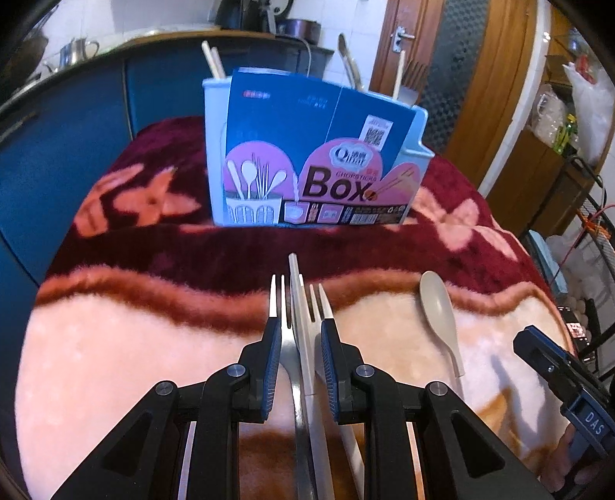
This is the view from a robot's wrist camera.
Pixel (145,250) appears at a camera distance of 153 mm.
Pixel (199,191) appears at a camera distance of 219 mm.
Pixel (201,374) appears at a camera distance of 106 mm.
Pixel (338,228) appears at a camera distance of 200 mm.
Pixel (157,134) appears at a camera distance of 307 mm.
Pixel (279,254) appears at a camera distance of 169 mm.
